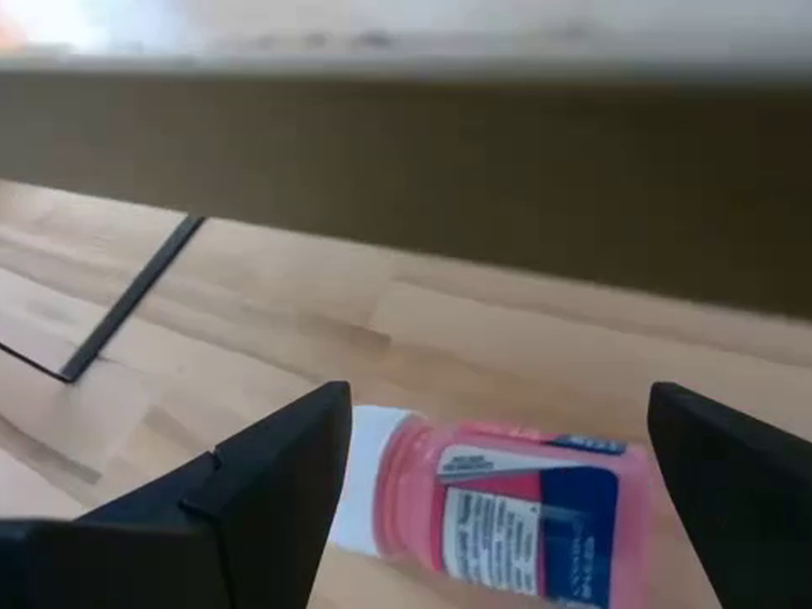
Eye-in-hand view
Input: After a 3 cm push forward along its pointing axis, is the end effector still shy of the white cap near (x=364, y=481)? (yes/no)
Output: no
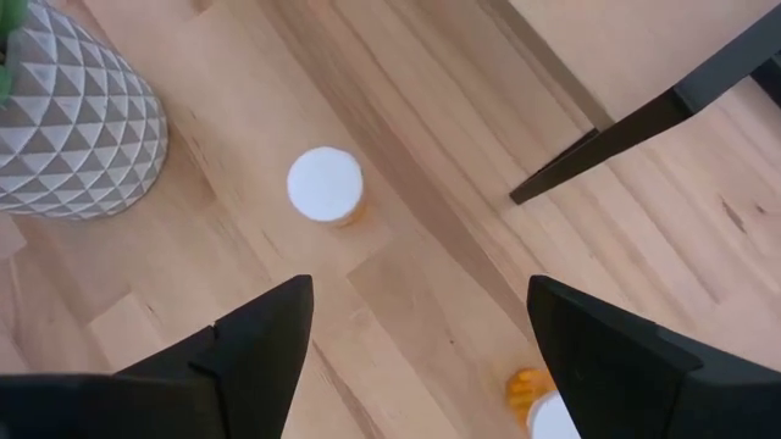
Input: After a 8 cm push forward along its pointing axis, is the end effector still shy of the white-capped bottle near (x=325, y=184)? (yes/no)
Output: yes
